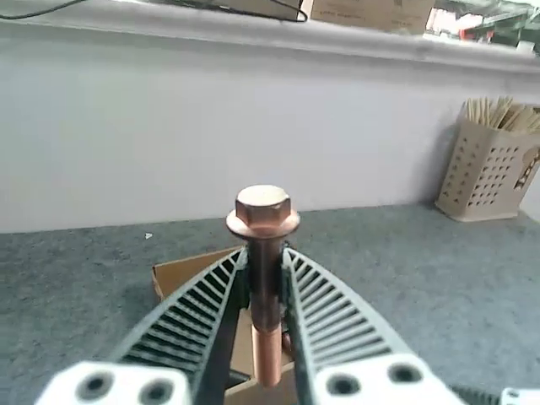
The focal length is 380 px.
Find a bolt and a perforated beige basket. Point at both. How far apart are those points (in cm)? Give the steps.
Bolt: pixel (263, 253), depth ~ 11.8 cm
Perforated beige basket: pixel (494, 173), depth ~ 61.5 cm
Offset in the image plane ~ 36.7 cm
Depth offset = 61.5 - 11.8 = 49.7 cm
Total distance = sqrt(offset in the image plane**2 + depth offset**2) = sqrt(36.7**2 + 49.7**2) = 61.8 cm
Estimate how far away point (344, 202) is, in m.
0.633
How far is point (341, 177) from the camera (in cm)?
60.5
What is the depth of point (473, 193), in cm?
62.1
